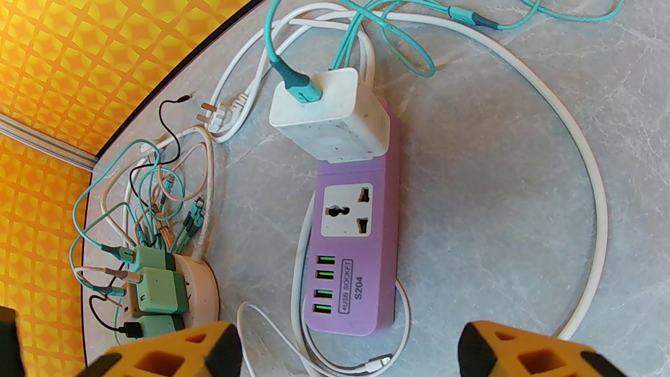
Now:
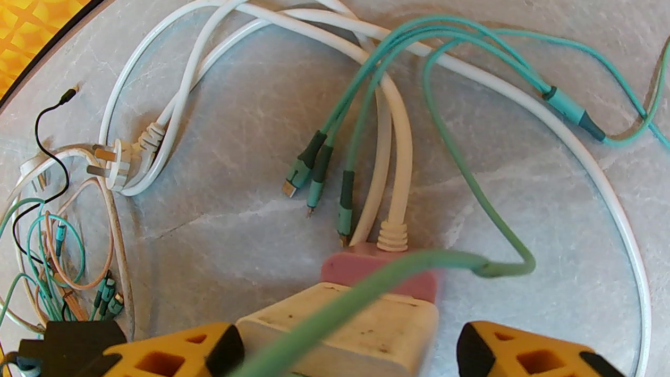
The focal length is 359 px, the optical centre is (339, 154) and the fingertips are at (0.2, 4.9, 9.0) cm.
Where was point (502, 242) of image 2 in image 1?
[436, 101]
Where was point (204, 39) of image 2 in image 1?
[271, 41]
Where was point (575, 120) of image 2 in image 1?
[470, 21]
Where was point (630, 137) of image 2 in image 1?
[520, 21]
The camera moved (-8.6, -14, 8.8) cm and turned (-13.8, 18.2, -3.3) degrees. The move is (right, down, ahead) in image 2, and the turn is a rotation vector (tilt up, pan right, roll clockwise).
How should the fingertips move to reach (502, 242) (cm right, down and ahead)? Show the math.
Match in image 1: (436, 101)
Lens distortion: small
With the camera's turn undone = (436, 101) rotated by (13.8, -18.2, 3.3) degrees = (327, 13)
Parallax in y = 13 - 242 = -229 px
Pixels from centre = 13 - 154 = -141 px
Depth = (focal length · move down - pixels from centre · move ahead) / parallax = (359 · (-14) - (-141) · 8.8) / (-229) = (-5026 - (-1240.8)) / (-229) = -3785.2 / (-229) = 16.5 cm
Right of the camera ≈ 8.3 cm
Down from the camera ≈ 4.6 cm
From the fingertips = (right, down, depth) - fingertips = (8.3, 4.6, 16.5) - (0.2, 4.9, 9.0) = (8.1, -0.3, 7.5) cm
Would the fingertips close on that exact spot? no
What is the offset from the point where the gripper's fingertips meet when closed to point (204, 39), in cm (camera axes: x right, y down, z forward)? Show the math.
Match in image 1: (271, 41)
Lens distortion: small
With the camera's turn undone = (271, 41) rotated by (13.8, -18.2, 3.3) degrees = (134, -97)
Parallax in y = -97 - 39 = -136 px
Pixels from centre = -97 - 154 = -251 px
Depth = (focal length · move down - pixels from centre · move ahead) / parallax = (359 · (-14) - (-251) · 8.8) / (-136) = (-5026 - (-2208.8)) / (-136) = -2817.2 / (-136) = 20.7 cm
Right of the camera ≈ -8.7 cm
Down from the camera ≈ -7.4 cm
From the fingertips = (right, down, depth) - fingertips = (-8.7, -7.4, 20.7) - (0.2, 4.9, 9.0) = (-8.9, -12.3, 11.7) cm
Would the fingertips close on that exact spot? no
